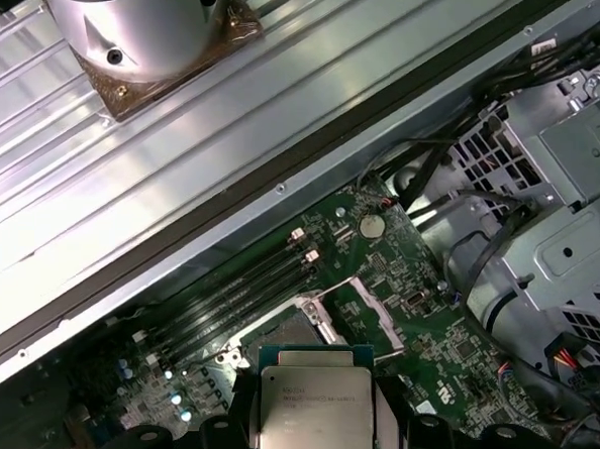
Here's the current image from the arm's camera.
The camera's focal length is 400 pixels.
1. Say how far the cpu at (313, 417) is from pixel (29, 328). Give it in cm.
about 13.1 centimeters
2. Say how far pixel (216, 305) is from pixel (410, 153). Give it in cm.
about 20.8 centimeters
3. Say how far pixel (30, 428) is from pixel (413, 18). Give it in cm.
about 43.8 centimeters
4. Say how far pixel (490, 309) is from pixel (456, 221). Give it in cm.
about 7.8 centimeters
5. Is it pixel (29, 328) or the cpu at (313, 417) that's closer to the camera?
the cpu at (313, 417)
